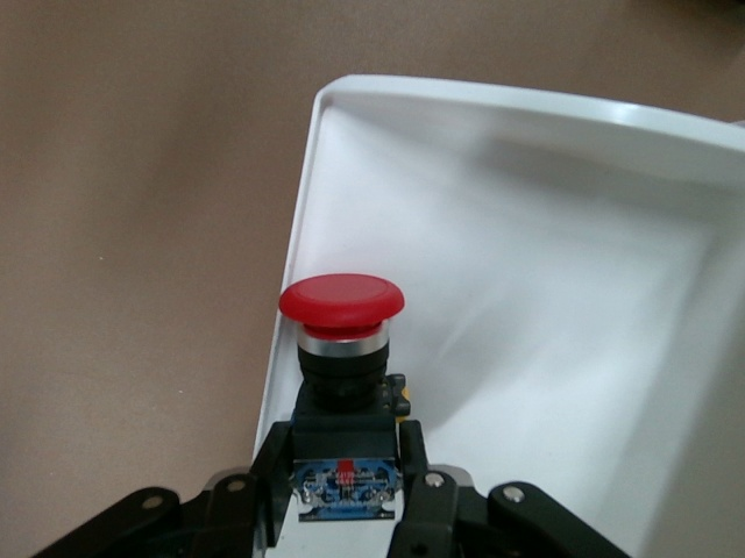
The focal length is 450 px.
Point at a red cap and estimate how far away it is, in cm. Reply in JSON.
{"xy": [338, 305], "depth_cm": 13.2}
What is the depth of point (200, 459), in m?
0.34
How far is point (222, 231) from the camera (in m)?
0.30
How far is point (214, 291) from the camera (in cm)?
30.9
